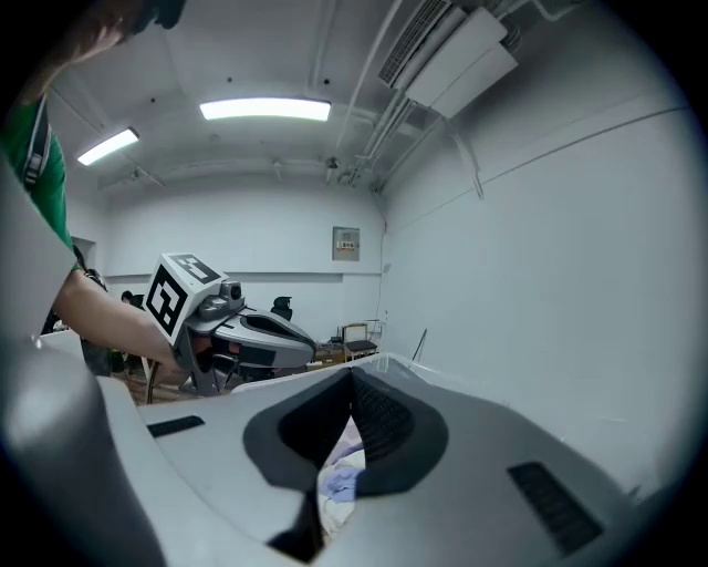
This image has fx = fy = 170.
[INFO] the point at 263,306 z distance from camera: 235.2 centimetres
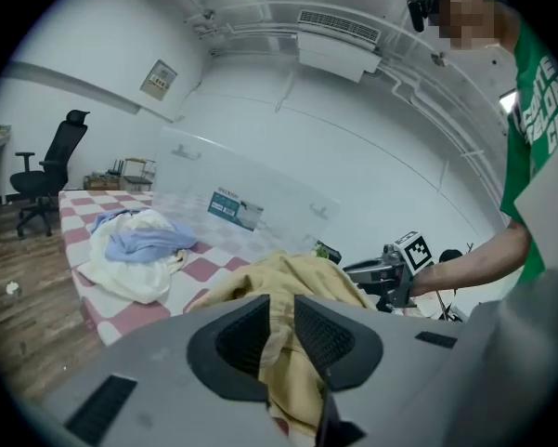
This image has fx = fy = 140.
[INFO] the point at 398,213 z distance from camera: 151.9 centimetres
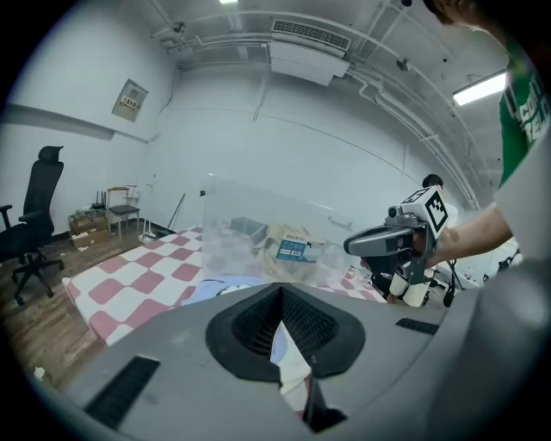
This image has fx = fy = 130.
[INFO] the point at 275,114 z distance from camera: 155.8 centimetres
